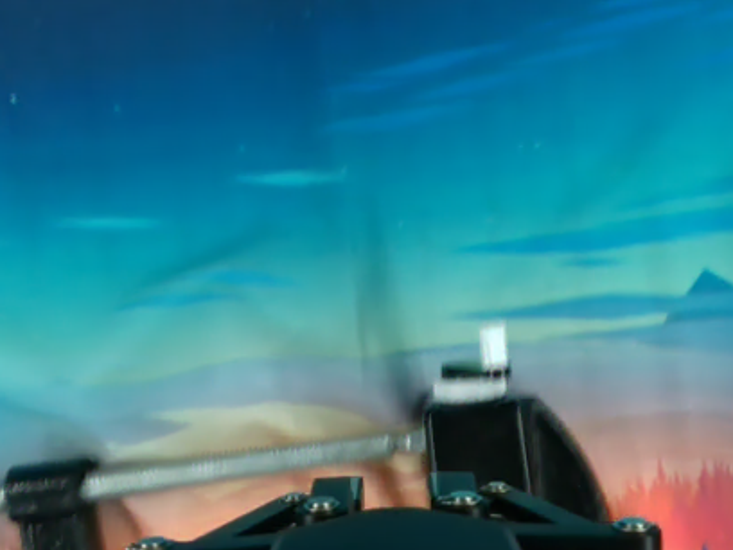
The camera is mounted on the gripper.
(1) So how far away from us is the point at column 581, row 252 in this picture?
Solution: 0.418 m
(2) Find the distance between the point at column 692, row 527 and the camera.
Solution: 0.416 m
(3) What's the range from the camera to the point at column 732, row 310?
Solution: 0.414 m
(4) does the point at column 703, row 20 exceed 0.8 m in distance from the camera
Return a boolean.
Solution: false
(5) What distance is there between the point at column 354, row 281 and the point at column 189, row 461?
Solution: 0.123 m
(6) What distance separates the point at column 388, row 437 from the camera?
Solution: 0.409 m
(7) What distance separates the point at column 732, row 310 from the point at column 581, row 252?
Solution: 0.083 m
